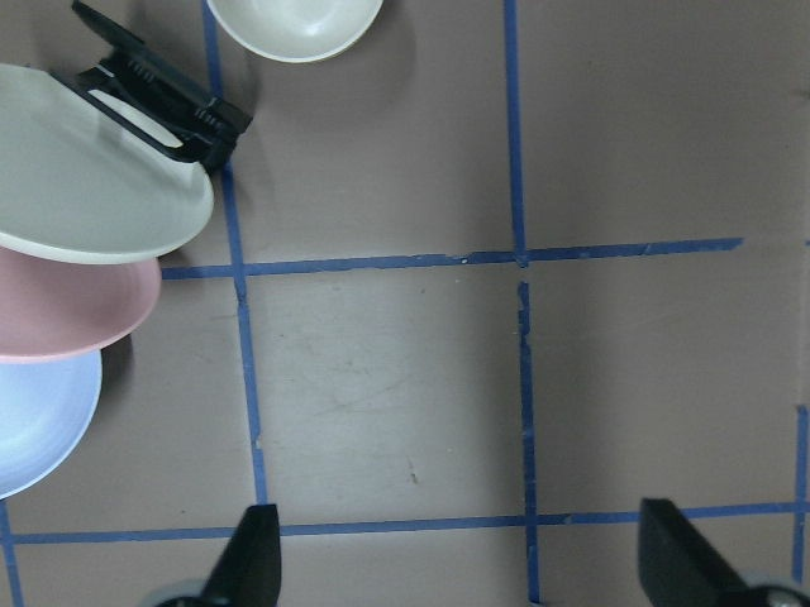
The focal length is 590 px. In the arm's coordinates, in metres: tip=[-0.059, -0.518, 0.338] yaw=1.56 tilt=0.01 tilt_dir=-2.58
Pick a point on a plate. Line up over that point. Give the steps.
Plate: pixel (89, 195)
Going straight down, the gripper lands at: (429, 331)
Gap right in the picture ≈ -0.232 m
Gap up in the picture ≈ 0.113 m
Picture right, in the arm's axes = (cos(yaw), sin(yaw)) = (cos(1.56), sin(1.56)) = (0.011, 1.000)
Picture up, in the arm's axes = (-sin(yaw), cos(yaw)) = (-1.000, 0.011)
Move = gap right × picture right + gap up × picture up = -0.232 × (0.011, 1.000) + 0.113 × (-1.000, 0.011) = (-0.116, -0.231) m
Goal = tip + move = (-0.059, -0.518) + (-0.116, -0.231) = (-0.175, -0.749) m
Distance to move = √((-0.116)² + (-0.231)²) = 0.258 m
Already lined up (within 0.02 m)? 0.258 ≥ 0.02, so no
